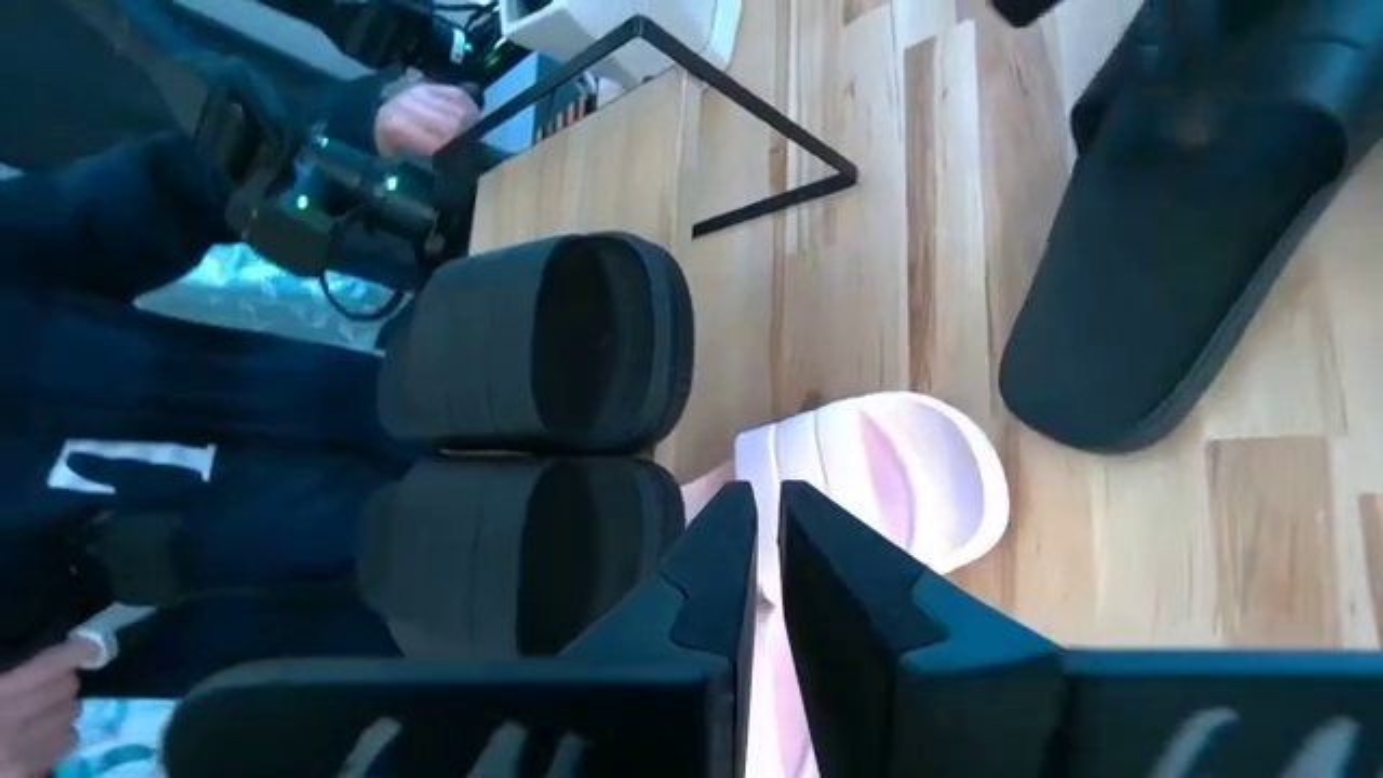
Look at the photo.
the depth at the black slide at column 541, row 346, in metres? 0.288 metres, roughly.
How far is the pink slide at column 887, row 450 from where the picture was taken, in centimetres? Close to 35.6 centimetres.
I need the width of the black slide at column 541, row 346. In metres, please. Just about 0.090 metres.
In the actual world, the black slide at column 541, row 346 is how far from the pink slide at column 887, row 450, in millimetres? About 180 millimetres.
